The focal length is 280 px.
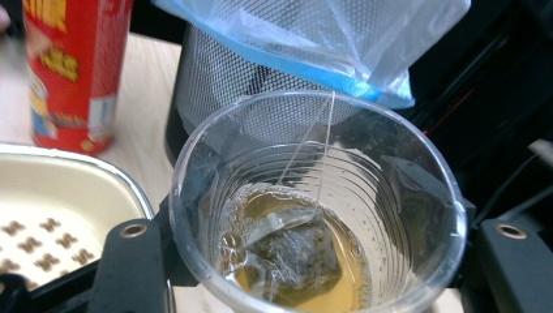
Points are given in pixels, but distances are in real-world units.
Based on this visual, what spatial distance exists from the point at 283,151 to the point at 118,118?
0.887ft

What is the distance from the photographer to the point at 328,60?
0.636 ft

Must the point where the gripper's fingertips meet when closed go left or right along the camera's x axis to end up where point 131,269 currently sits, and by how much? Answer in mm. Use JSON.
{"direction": "left", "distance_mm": 38}

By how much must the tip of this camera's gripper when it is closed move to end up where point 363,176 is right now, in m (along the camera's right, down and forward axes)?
(0.037, 0.004, 0.037)

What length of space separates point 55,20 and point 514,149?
2141mm

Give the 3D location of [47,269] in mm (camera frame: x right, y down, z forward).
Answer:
(-94, 47, 116)

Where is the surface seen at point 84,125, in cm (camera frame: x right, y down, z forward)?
(-17.4, -2.8, 25.6)

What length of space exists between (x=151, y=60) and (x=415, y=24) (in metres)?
0.41

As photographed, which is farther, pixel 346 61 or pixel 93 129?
pixel 93 129

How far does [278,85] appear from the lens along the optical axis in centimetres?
22.4

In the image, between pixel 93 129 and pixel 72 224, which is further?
pixel 93 129

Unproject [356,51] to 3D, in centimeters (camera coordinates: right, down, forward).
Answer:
(5.5, -7.1, 19.3)

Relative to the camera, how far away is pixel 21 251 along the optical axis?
11.7 cm

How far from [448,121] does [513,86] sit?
451mm

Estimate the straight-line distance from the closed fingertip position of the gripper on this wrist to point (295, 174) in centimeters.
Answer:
5.5

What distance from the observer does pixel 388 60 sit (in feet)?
0.68

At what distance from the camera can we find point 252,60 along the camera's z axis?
0.20 metres

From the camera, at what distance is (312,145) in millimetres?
158

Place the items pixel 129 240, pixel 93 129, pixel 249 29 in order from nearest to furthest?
pixel 129 240, pixel 249 29, pixel 93 129

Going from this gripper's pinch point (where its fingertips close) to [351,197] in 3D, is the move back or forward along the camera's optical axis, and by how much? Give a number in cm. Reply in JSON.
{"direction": "forward", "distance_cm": 4.8}

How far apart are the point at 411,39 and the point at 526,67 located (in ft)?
6.25

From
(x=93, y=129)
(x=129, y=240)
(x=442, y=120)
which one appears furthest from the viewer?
(x=442, y=120)

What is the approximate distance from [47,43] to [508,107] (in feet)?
6.09

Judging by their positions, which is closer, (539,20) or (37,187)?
(37,187)

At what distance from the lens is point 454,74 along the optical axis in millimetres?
1846

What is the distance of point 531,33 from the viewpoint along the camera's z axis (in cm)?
158.8

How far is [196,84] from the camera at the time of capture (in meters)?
0.26
